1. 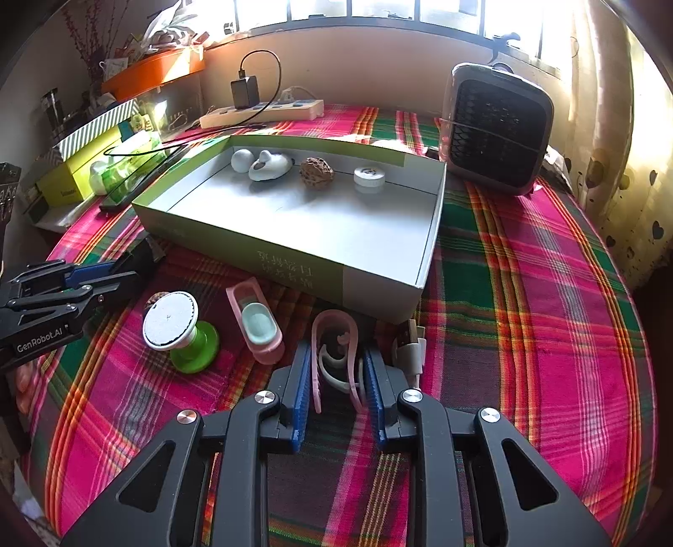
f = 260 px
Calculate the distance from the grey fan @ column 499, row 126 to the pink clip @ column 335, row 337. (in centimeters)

approx. 24.1 cm

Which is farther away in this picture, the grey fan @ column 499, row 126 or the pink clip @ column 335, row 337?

the grey fan

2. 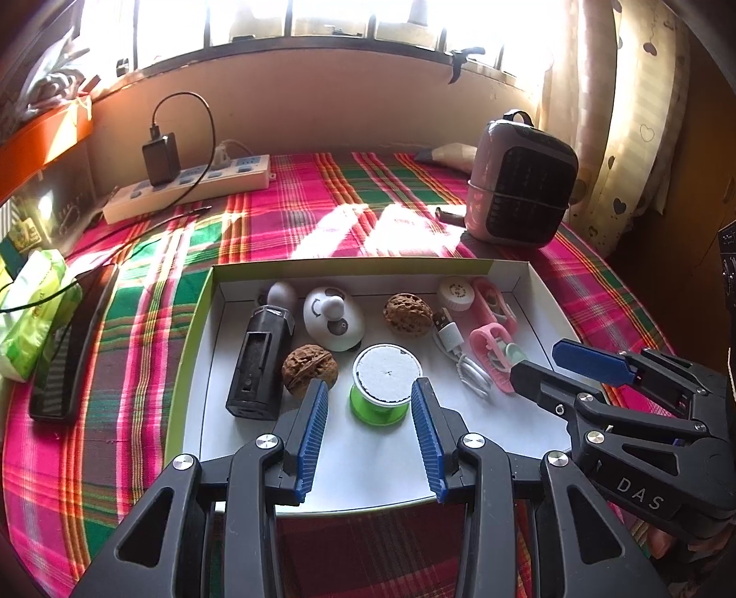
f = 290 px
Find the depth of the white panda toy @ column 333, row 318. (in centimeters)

approx. 16.7 cm

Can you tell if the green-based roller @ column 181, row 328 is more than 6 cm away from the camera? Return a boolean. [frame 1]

true

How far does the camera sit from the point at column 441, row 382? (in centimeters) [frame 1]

approx. 11.6 cm

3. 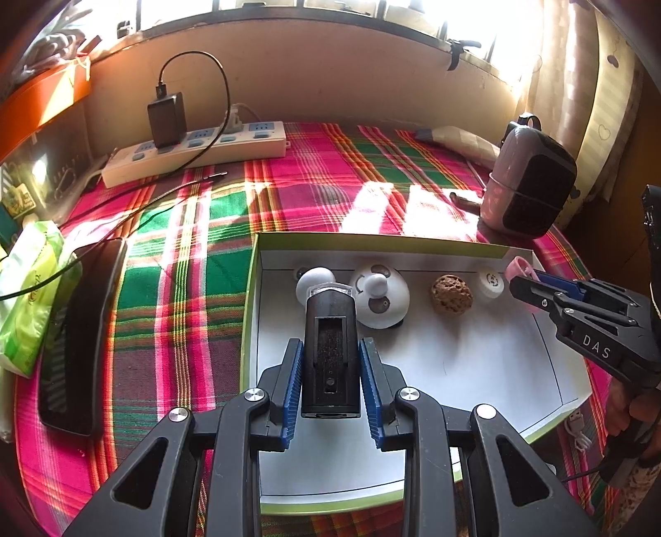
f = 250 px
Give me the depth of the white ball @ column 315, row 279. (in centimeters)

approx. 14.5 cm

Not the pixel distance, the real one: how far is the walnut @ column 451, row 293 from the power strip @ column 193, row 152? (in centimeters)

approx. 29.7 cm

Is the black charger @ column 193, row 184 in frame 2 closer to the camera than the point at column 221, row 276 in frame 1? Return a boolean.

false

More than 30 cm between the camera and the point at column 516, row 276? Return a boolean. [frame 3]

false

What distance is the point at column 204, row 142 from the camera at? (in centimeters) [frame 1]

approx. 34.8 cm

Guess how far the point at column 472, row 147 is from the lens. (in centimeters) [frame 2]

approx. 41.5 cm

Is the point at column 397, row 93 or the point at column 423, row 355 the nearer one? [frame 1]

the point at column 423, row 355

